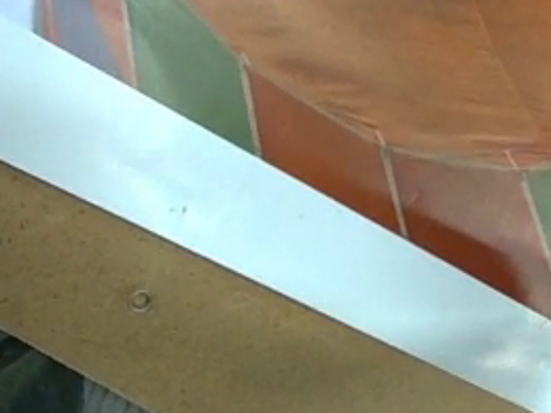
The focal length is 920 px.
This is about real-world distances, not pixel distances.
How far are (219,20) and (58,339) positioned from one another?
5.2 centimetres

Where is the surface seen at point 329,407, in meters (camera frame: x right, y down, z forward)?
(0.009, 0.033, 0.151)

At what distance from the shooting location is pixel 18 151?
129mm

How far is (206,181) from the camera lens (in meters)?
0.135

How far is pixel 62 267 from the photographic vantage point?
5.30 inches

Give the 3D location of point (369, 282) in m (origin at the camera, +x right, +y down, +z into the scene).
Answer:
(0.015, 0.012, 0.145)

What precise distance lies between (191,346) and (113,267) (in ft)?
0.058

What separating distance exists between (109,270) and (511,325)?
0.226ft

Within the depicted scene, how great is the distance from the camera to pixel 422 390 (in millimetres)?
154

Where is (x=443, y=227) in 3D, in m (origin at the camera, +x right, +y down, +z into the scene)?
(0.028, 0.004, 0.149)

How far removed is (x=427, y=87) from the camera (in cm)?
14.0

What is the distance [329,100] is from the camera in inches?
5.41

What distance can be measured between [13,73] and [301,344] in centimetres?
5.9

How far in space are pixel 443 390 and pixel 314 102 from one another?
55mm

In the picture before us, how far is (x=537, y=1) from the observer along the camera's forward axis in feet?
0.459

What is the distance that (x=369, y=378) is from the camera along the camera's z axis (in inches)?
5.94

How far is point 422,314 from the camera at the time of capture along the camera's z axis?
0.150m
